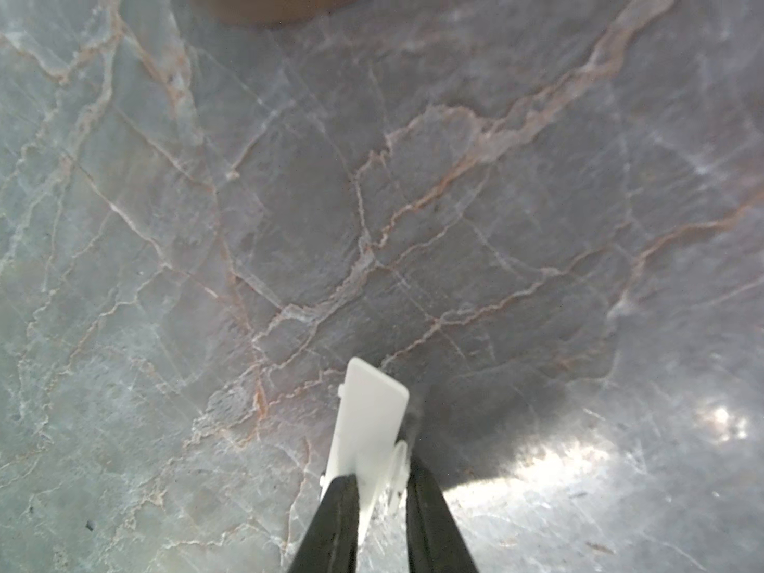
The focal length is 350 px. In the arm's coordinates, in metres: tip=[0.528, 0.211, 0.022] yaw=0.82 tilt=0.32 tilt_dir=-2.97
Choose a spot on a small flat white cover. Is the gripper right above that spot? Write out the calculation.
Small flat white cover: pixel (369, 416)
Where the gripper would land: (389, 488)
Gap right in the image ≈ -0.005 m
Gap up in the image ≈ 0.021 m
Image right, in the arm's axes = (cos(yaw), sin(yaw)) = (cos(0.82), sin(0.82)) = (0.682, 0.731)
Image up, in the arm's axes = (-sin(yaw), cos(yaw)) = (-0.731, 0.682)
Move = gap right * image right + gap up * image up = -0.005 * (0.682, 0.731) + 0.021 * (-0.731, 0.682) = (-0.019, 0.011) m
Goal = tip + move = (0.528, 0.211) + (-0.019, 0.011) = (0.509, 0.222) m
Length of the move = sqrt((-0.019)^2 + 0.011^2) = 0.022 m
Lined up (within 0.02 m)? 0.022 >= 0.02, so no
